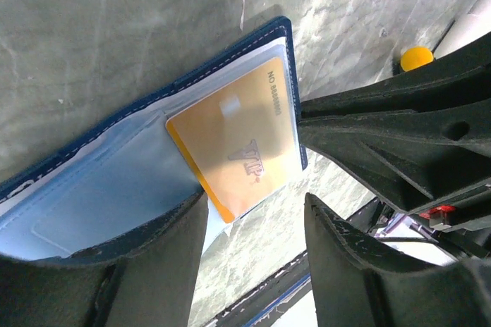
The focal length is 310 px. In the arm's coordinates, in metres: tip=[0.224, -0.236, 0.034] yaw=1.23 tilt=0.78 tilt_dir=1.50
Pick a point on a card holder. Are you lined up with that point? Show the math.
Card holder: pixel (118, 177)
Going straight down, the gripper lands at: (233, 180)
Error right in the image ≈ -0.050 m
Error up in the image ≈ 0.029 m
Image right, in the arm's axes = (cos(yaw), sin(yaw)) = (cos(1.23), sin(1.23)) = (0.334, 0.942)
Image up, in the arm's axes = (-sin(yaw), cos(yaw)) = (-0.942, 0.334)
Move = error right × image right + error up × image up = -0.050 × (0.334, 0.942) + 0.029 × (-0.942, 0.334) = (-0.044, -0.037) m
Target = tip + move = (0.224, -0.236) + (-0.044, -0.037) = (0.180, -0.273) m
Distance to move = √((-0.044)² + (-0.037)²) = 0.057 m
Lined up (within 0.02 m)? 0.057 ≥ 0.02, so no
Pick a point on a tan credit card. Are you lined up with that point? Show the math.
Tan credit card: pixel (232, 132)
Going straight down, the gripper lands at: (233, 180)
Error right in the image ≈ 0.001 m
Error up in the image ≈ 0.029 m
Image right, in the arm's axes = (cos(yaw), sin(yaw)) = (cos(1.23), sin(1.23)) = (0.334, 0.942)
Image up, in the arm's axes = (-sin(yaw), cos(yaw)) = (-0.942, 0.334)
Move = error right × image right + error up × image up = 0.001 × (0.334, 0.942) + 0.029 × (-0.942, 0.334) = (-0.027, 0.011) m
Target = tip + move = (0.224, -0.236) + (-0.027, 0.011) = (0.197, -0.225) m
Distance to move = √((-0.027)² + 0.011²) = 0.029 m
Lined up (within 0.02 m)? 0.029 ≥ 0.02, so no
